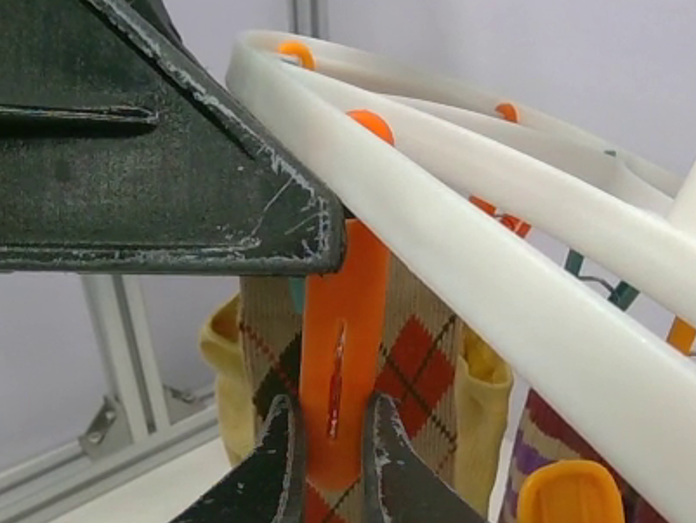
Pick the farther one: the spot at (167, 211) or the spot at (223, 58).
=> That's the spot at (223, 58).
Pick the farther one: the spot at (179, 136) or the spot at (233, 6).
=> That's the spot at (233, 6).
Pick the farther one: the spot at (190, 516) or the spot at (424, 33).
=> That's the spot at (424, 33).
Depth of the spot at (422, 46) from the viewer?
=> About 63.5 centimeters.
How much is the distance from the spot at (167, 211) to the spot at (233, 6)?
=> Roughly 63.9 centimeters in a straight line.
